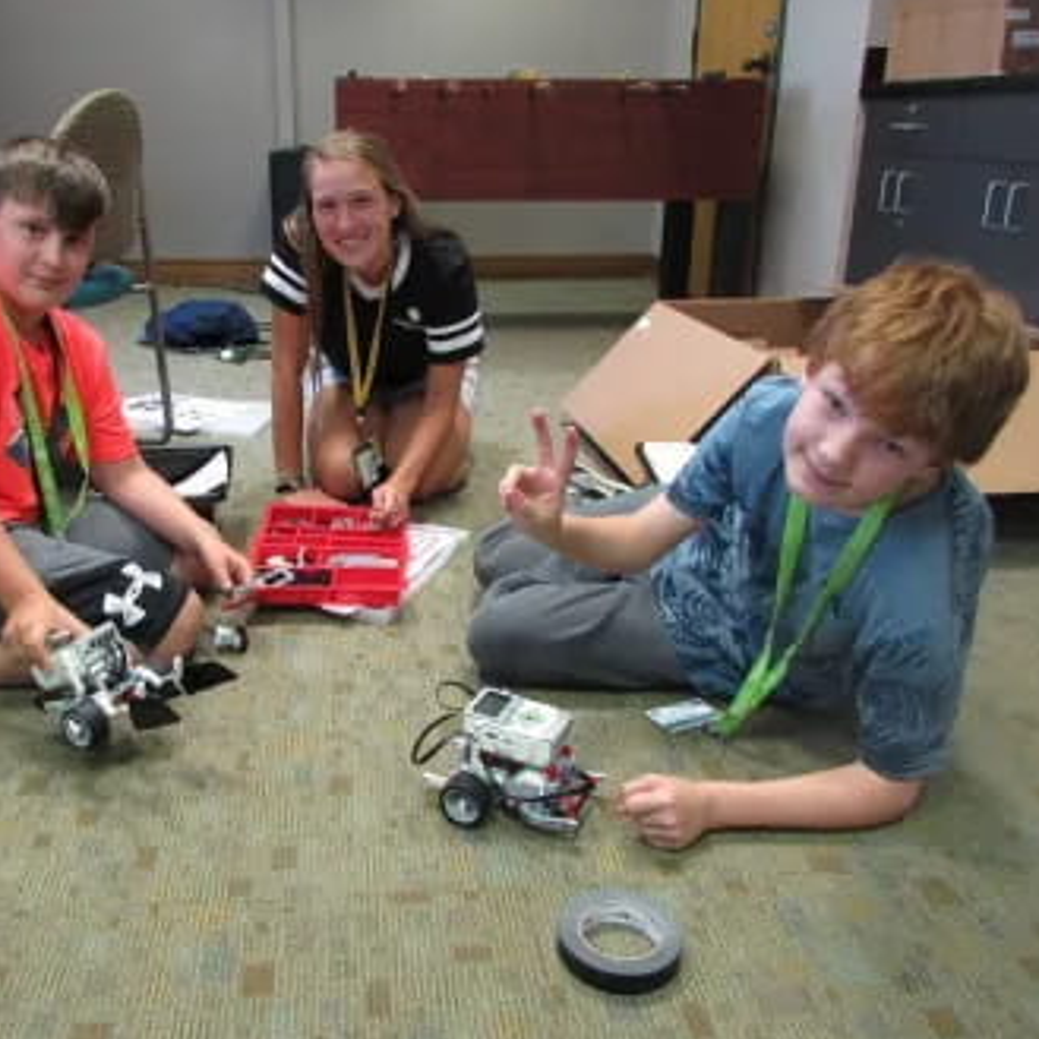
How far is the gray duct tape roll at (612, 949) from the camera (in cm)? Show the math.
Edge pixels: (554, 942), (684, 943)
Actual size ≈ 12.0 cm
Size in pixels = √((684 − 554)² + (943 − 942)²) = 130 px
Focal length ≈ 1070 px
Depth = focal length × actual size ÷ size in pixels = 1070 × 12.0 ÷ 130 = 98.8 cm
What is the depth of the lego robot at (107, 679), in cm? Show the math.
Edge pixels: (55, 726), (176, 675)
Actual size ≈ 15.3 cm
Size in pixels = √((176 − 55)² + (726 − 675)²) = 131 px
Depth = focal length × actual size ÷ size in pixels = 1070 × 15.3 ÷ 131 = 125.0 cm
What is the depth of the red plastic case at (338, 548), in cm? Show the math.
Edge pixels: (248, 554), (409, 554)
Actual size ≈ 26.3 cm
Size in pixels = 409 − 248 = 161 px
Depth = focal length × actual size ÷ size in pixels = 1070 × 26.3 ÷ 161 = 174.8 cm
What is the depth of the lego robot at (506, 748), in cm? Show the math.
Edge pixels: (421, 776), (601, 776)
Actual size ≈ 19.3 cm
Size in pixels = 601 − 421 = 180 px
Depth = focal length × actual size ÷ size in pixels = 1070 × 19.3 ÷ 180 = 114.7 cm
